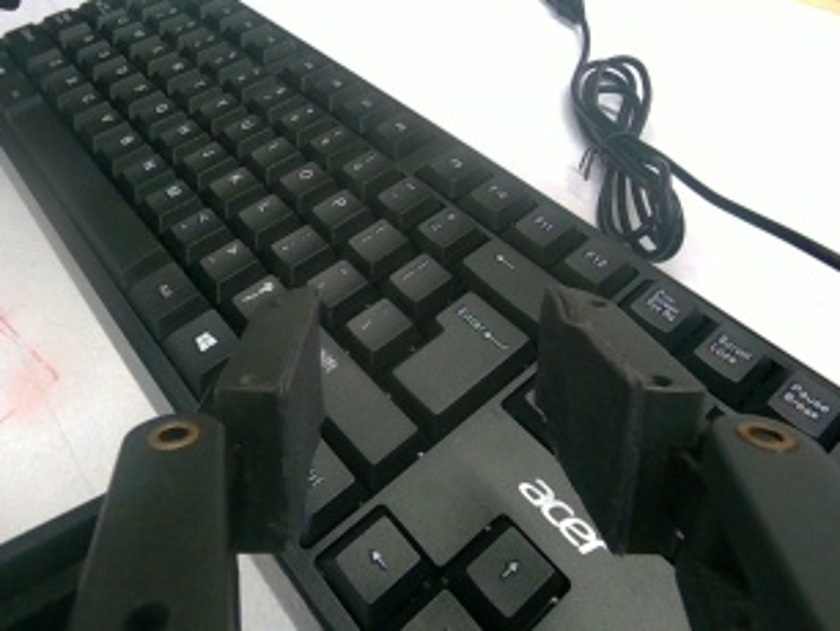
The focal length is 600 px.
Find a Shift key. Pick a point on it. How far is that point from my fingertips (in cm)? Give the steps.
Where the fingertips would meet: at (424, 346), depth: about 11.2 cm
Shift key: at (479, 352), depth: about 15.0 cm
Forward = object depth - fingertip depth = 15.0 - 11.2 = 3.8 cm
Right of the fingertips: about 1.7 cm
Down from the fingertips: about 0.4 cm
Distance = sqrt(forward^2 + right^2 + down^2) = sqrt(3.8^2 + 1.7^2 + 0.4^2) = 4.2 cm
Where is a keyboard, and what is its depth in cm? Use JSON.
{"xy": [240, 179], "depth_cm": 19.7}
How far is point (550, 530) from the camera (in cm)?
12.6
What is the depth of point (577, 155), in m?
0.233
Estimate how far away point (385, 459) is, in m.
0.135
